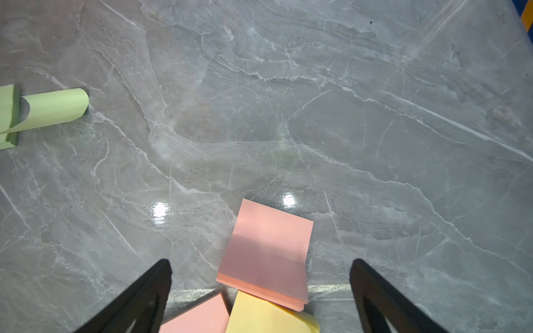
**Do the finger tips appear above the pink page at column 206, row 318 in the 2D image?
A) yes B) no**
A

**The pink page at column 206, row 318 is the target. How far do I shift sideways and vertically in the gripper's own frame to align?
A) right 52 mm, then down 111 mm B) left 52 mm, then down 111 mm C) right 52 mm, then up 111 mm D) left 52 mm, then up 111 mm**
B

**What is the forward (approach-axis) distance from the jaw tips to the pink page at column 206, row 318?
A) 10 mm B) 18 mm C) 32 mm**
C

